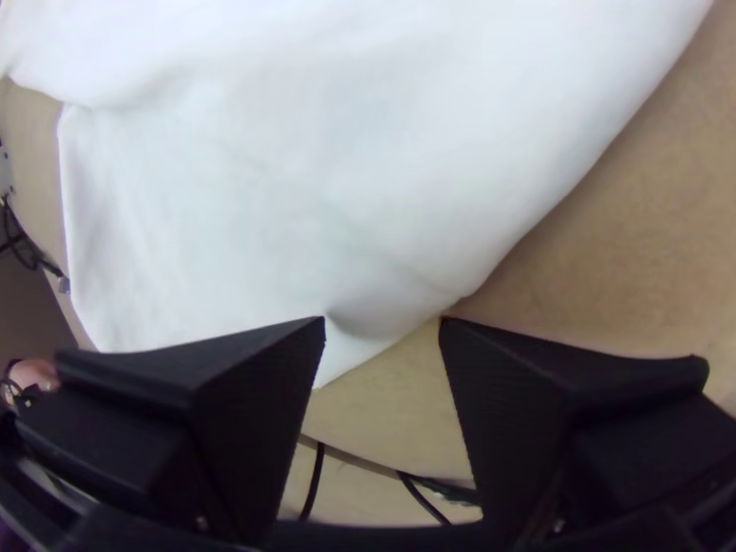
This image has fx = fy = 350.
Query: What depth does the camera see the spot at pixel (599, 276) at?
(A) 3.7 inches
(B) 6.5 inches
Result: A
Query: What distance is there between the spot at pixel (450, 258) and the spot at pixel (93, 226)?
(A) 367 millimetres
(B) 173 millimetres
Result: B
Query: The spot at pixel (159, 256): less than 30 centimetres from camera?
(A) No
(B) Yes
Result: B
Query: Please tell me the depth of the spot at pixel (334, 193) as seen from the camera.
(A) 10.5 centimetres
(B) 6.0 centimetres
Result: A
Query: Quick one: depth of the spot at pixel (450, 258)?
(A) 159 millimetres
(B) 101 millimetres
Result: B
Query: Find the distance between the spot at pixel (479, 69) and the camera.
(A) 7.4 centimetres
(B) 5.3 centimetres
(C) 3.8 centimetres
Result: A
